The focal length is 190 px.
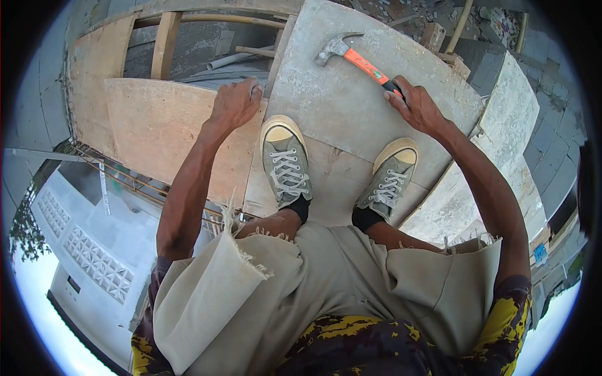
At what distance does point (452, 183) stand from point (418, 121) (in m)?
0.279

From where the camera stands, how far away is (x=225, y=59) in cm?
158.7

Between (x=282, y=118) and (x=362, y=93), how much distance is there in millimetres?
168

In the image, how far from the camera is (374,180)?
1.352 ft

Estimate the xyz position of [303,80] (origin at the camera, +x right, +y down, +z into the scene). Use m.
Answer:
(0.010, -0.215, 0.334)

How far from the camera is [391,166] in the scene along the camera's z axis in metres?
0.384

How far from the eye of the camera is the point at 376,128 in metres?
0.379

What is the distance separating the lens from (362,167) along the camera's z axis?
1.479ft

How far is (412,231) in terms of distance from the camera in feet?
1.763

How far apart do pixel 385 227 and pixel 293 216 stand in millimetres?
191

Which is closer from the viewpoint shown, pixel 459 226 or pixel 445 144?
pixel 445 144

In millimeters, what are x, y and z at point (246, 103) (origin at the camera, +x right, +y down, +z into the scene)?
(-90, -149, 301)

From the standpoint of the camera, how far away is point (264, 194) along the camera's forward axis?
54.4cm

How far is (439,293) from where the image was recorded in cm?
16.1

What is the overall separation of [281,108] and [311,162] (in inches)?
5.94

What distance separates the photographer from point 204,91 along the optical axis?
33.5 centimetres

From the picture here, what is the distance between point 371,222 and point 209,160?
35.7 centimetres

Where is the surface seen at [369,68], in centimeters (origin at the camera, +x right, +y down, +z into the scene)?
(12.5, -21.5, 27.7)

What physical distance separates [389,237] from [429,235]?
0.360m
